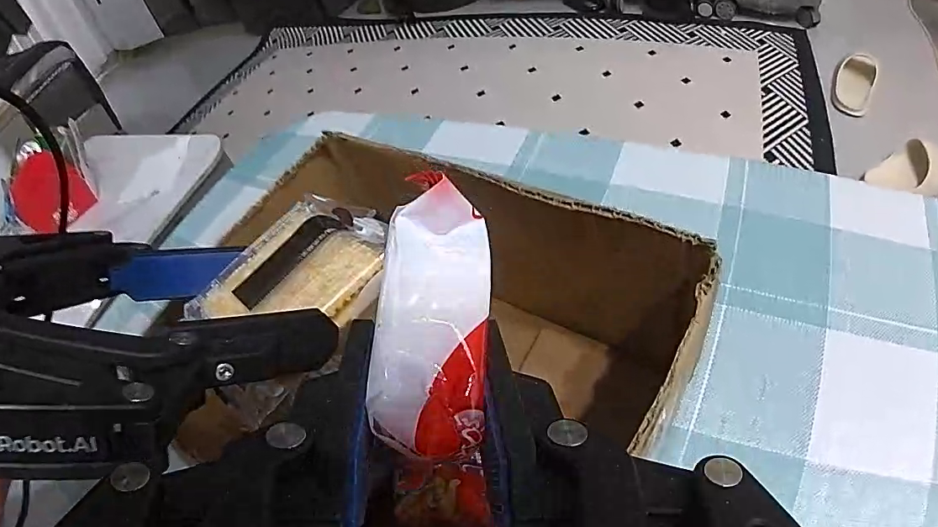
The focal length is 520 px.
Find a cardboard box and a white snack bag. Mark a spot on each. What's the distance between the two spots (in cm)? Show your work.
Cardboard box: at (591, 325), depth ≈ 22.0 cm
White snack bag: at (428, 359), depth ≈ 10.4 cm
Offset across the image ≈ 7.8 cm
Depth offset = 22.0 − 10.4 = 11.6 cm
Straight-line distance = √(offset across the image² + depth offset²) = √(7.8² + 11.6²) = 14.0 cm
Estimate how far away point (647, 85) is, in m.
1.103
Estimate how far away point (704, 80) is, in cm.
106.0
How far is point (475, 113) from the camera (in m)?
1.208
